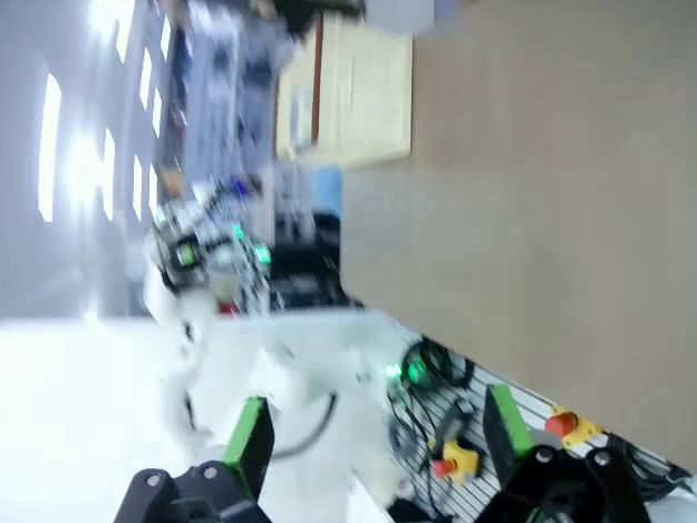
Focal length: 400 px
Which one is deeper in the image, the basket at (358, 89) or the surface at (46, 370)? the surface at (46, 370)
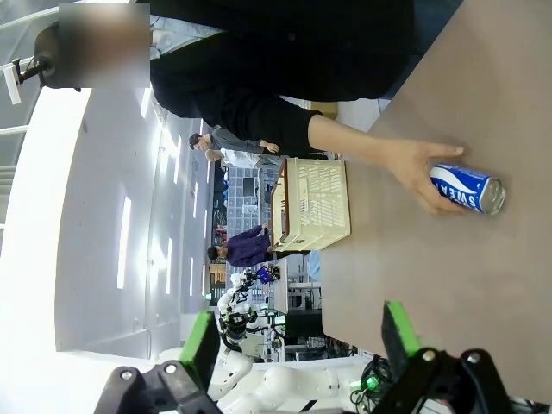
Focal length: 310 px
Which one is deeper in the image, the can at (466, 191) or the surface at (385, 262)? the surface at (385, 262)
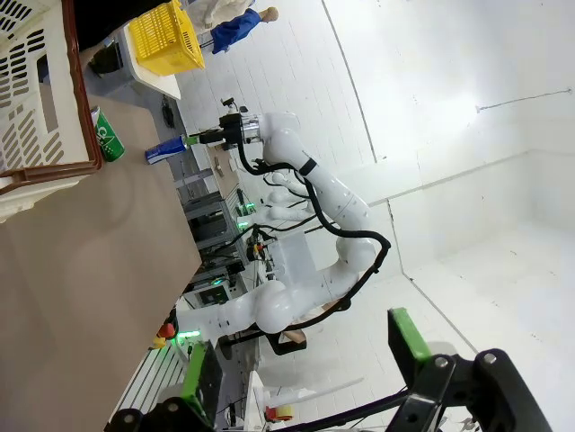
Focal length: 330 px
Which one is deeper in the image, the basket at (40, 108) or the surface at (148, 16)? the surface at (148, 16)
